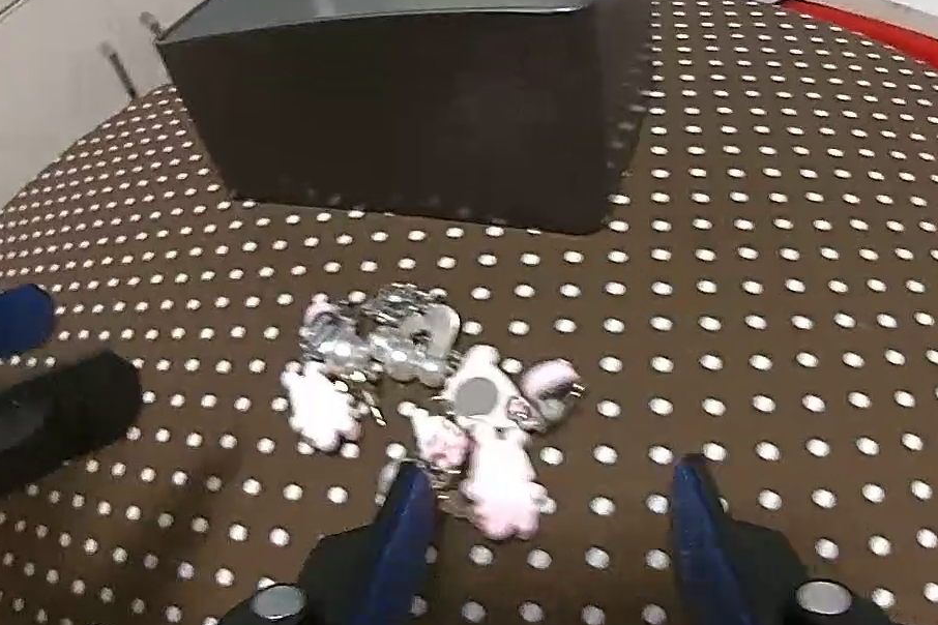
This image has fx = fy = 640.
Q1. To pick up the pink charm at [502, 489], how wide is it across in centimetres?
A1. 1.6cm

